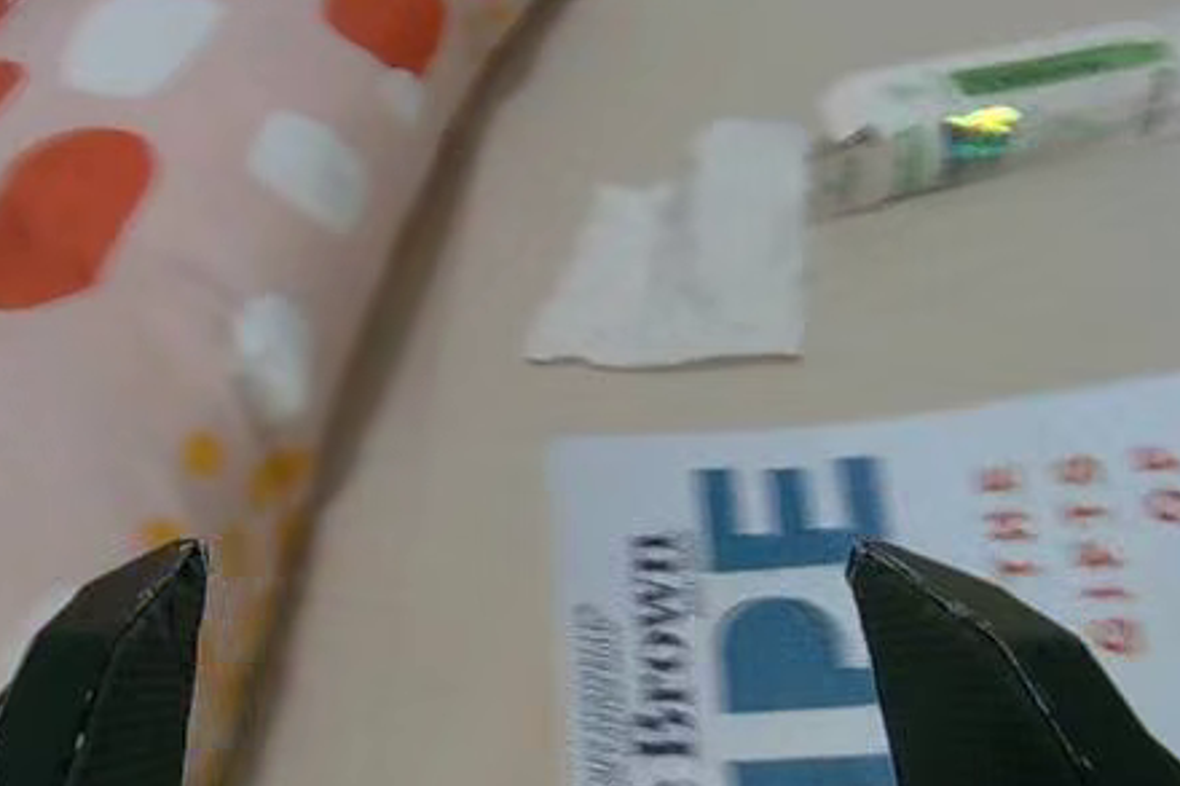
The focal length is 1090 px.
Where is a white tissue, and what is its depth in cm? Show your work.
Position in the image: (685, 272)
Endpoints: (578, 241), (803, 247)
Apparent size = sqrt((803 - 578)^2 + (247 - 241)^2) = 225 px
Real size: about 8.1 cm
Distance from the camera = focal length * real size / apparent size = 1090 * 8.1 / 225 = 39.2 cm
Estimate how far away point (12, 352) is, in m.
0.288
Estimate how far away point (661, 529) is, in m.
0.257
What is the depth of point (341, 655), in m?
0.322
